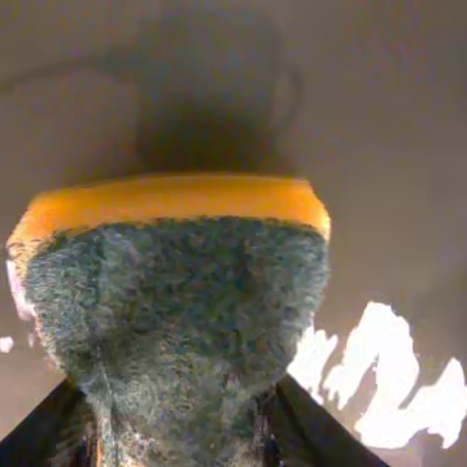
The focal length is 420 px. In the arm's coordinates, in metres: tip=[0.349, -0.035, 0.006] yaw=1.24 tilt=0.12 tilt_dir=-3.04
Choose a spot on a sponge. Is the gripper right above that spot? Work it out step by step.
Sponge: at (174, 299)
Going straight down, the gripper lands at: (177, 383)
Error right in the picture ≈ 0.000 m
Error up in the picture ≈ 0.031 m
Picture right, in the arm's axes = (cos(yaw), sin(yaw)) = (cos(1.24), sin(1.24)) = (0.325, 0.946)
Picture up, in the arm's axes = (-sin(yaw), cos(yaw)) = (-0.946, 0.325)
Move = error right × picture right + error up × picture up = 0.000 × (0.325, 0.946) + 0.031 × (-0.946, 0.325) = (-0.029, 0.010) m
Target = tip + move = (0.349, -0.035) + (-0.029, 0.010) = (0.320, -0.025) m
Length of the move = √((-0.029)² + 0.010²) = 0.031 m
Lined up (within 0.02 m)? 0.031 ≥ 0.02, so no
